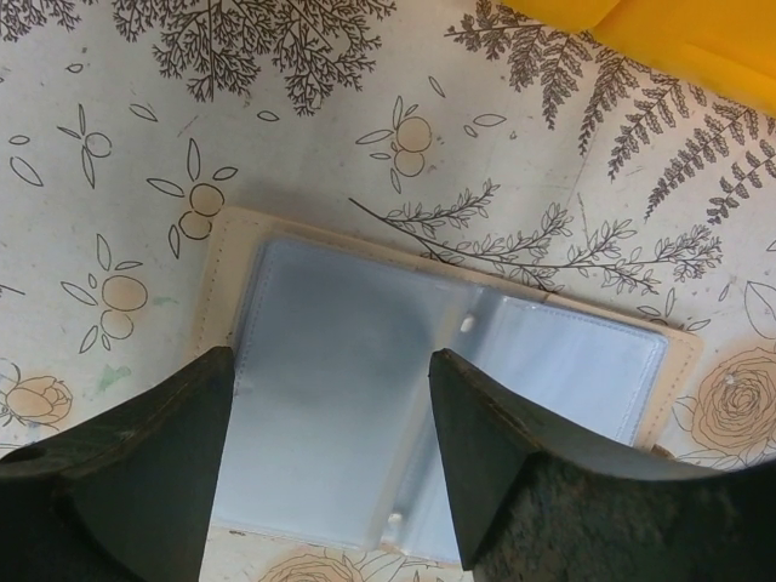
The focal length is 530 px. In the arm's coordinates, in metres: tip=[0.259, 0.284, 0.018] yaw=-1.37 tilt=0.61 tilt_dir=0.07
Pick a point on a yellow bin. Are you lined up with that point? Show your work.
Yellow bin: pixel (754, 49)
Going straight down, the gripper lands at: (327, 345)
Offset right in the image ≈ 0.091 m
Offset up in the image ≈ 0.078 m
Image right, in the arm's axes = (cos(yaw), sin(yaw)) = (cos(-1.37), sin(-1.37)) = (0.199, -0.980)
Image up, in the arm's axes = (-sin(yaw), cos(yaw)) = (0.980, 0.199)
Move = offset right * image right + offset up * image up = 0.091 * (0.199, -0.980) + 0.078 * (0.980, 0.199) = (0.095, -0.074) m
New position = tip + move = (0.259, 0.284) + (0.095, -0.074) = (0.354, 0.210) m
Distance to move = sqrt(0.095^2 + (-0.074)^2) = 0.120 m
Lined up (within 0.02 m)? 0.120 >= 0.02, so no
